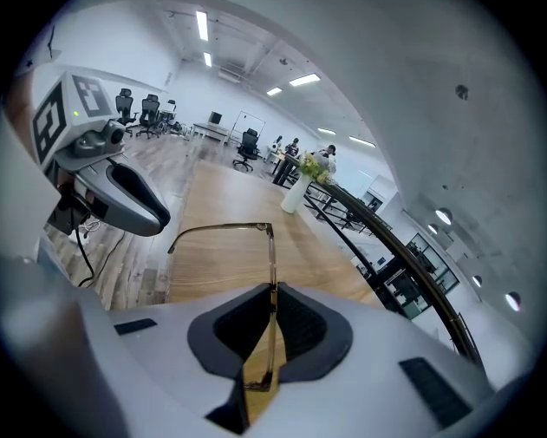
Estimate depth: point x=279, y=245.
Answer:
Around 48.5 centimetres.
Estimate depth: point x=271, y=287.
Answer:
Around 10.3 centimetres.
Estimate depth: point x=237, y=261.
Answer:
Around 33.9 centimetres.
